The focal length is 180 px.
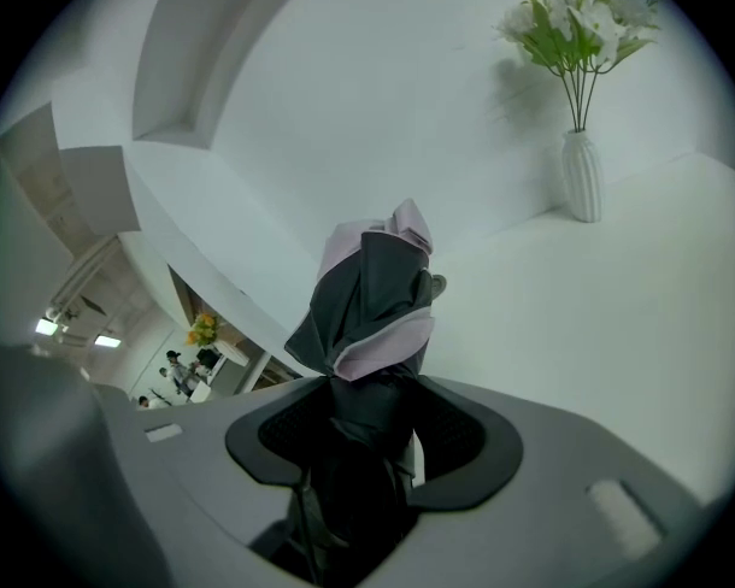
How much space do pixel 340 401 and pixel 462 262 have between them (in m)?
0.298

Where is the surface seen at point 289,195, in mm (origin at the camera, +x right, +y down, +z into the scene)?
(-170, -212, 346)

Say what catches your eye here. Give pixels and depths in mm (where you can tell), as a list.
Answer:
- umbrella [370, 299]: 100 mm
- vase [583, 175]

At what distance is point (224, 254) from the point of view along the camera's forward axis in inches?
12.49

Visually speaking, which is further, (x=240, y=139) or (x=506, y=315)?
(x=240, y=139)

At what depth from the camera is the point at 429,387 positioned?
0.092 metres

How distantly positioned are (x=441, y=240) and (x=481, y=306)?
15.5 centimetres

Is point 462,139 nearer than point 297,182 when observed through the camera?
Yes

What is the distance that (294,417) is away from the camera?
0.245 ft

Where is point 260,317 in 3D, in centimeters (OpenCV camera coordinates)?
(-25.1, 5.7, 39.2)

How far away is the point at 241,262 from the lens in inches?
13.44

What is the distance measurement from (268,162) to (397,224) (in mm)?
373

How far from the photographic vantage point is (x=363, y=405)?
9.0cm

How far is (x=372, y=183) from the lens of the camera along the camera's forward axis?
0.282 meters

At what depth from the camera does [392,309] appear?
10.0 centimetres

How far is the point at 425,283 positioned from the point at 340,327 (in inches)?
2.25

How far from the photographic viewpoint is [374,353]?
3.78 inches

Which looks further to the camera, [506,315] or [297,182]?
[297,182]
